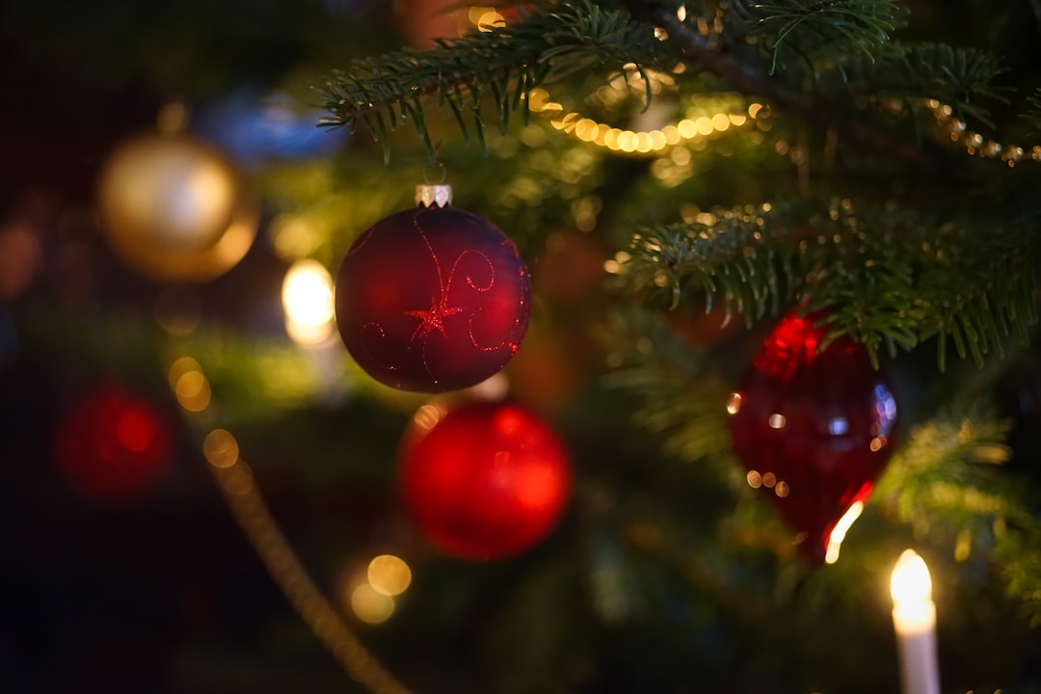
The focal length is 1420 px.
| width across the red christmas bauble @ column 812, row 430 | 5.4 centimeters |
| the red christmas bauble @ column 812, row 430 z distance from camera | 46.5 centimeters |
